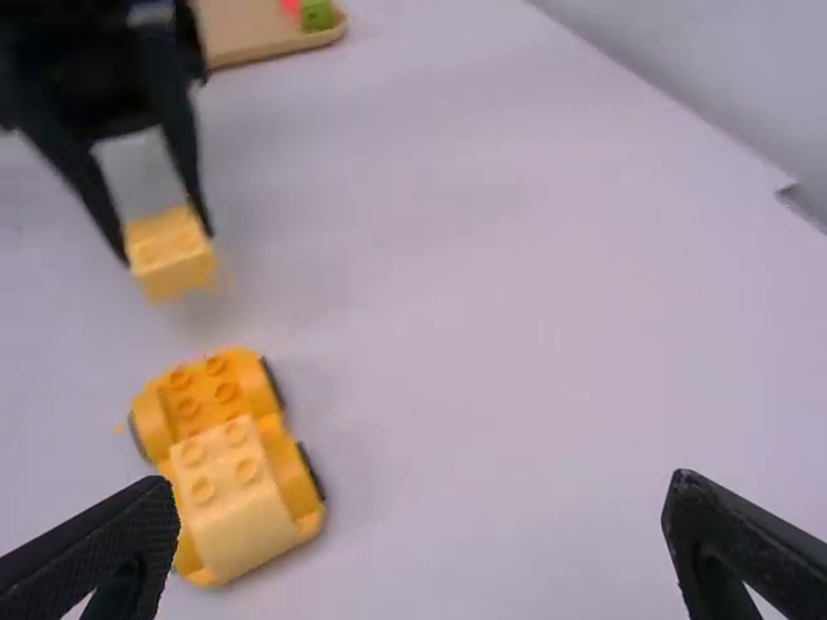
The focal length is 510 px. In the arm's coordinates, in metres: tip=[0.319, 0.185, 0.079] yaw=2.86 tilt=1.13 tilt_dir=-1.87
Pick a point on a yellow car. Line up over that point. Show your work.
Yellow car: pixel (208, 420)
Spot straight below the gripper: (409, 613)
Offset right in the picture ≈ -0.085 m
Offset up in the picture ≈ 0.066 m
Picture right, in the arm's axes = (cos(yaw), sin(yaw)) = (cos(2.86), sin(2.86)) = (-0.961, 0.278)
Picture up, in the arm's axes = (-sin(yaw), cos(yaw)) = (-0.278, -0.961)
Move = offset right * picture right + offset up * picture up = -0.085 * (-0.961, 0.278) + 0.066 * (-0.278, -0.961) = (0.063, -0.087) m
New position = tip + move = (0.319, 0.185) + (0.063, -0.087) = (0.382, 0.098) m
Length of the move = sqrt(0.063^2 + (-0.087)^2) = 0.107 m
Lined up already (within 0.02 m)? 0.107 >= 0.02, so no
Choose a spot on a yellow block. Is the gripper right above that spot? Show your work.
Yellow block: pixel (171, 252)
Spot straight below the gripper: (409, 613)
Offset right in the picture ≈ -0.100 m
Offset up in the picture ≈ 0.119 m
Picture right, in the arm's axes = (cos(yaw), sin(yaw)) = (cos(2.86), sin(2.86)) = (-0.961, 0.278)
Picture up, in the arm's axes = (-sin(yaw), cos(yaw)) = (-0.278, -0.961)
Move = offset right * picture right + offset up * picture up = -0.100 * (-0.961, 0.278) + 0.119 * (-0.278, -0.961) = (0.063, -0.142) m
New position = tip + move = (0.319, 0.185) + (0.063, -0.142) = (0.382, 0.043) m
Length of the move = sqrt(0.063^2 + (-0.142)^2) = 0.155 m
Lined up (within 0.02 m)? 0.155 >= 0.02, so no
